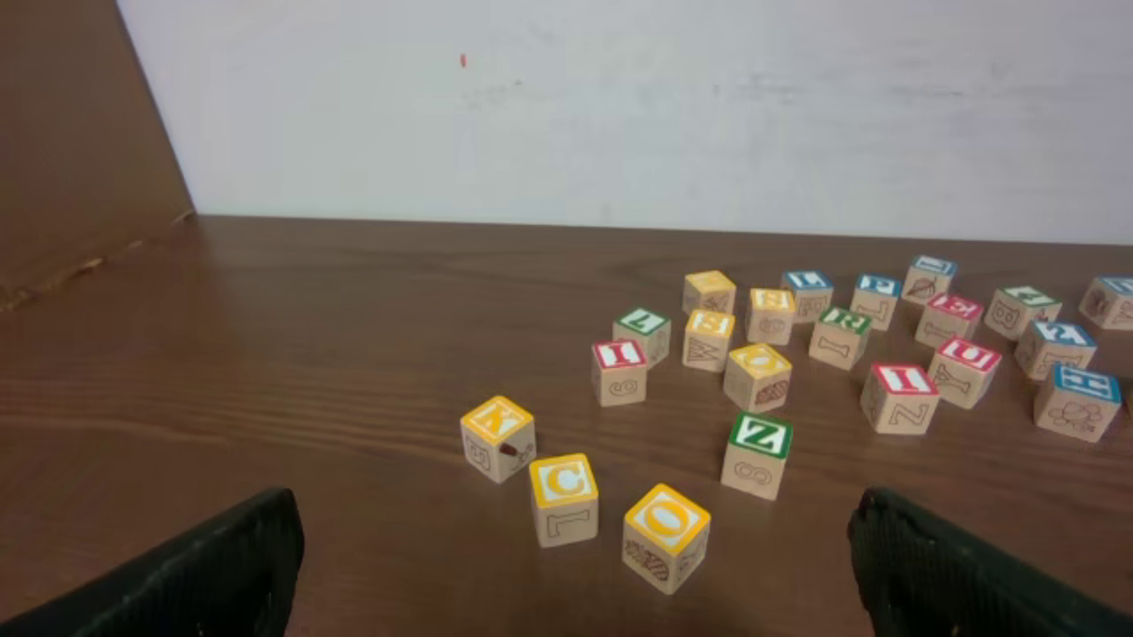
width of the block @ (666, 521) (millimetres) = 40
